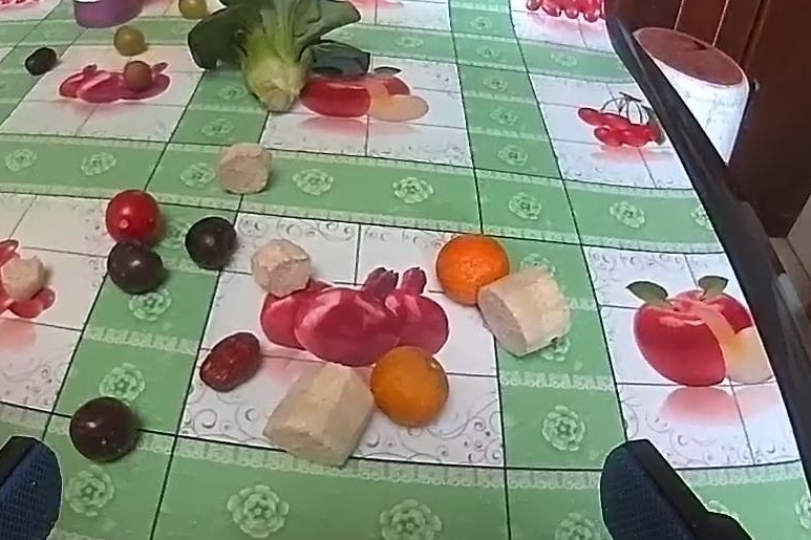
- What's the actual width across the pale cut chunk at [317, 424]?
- 0.033 meters.
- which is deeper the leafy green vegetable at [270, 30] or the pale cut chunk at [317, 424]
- The leafy green vegetable.
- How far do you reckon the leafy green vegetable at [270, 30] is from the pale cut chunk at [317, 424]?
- 0.294 meters.
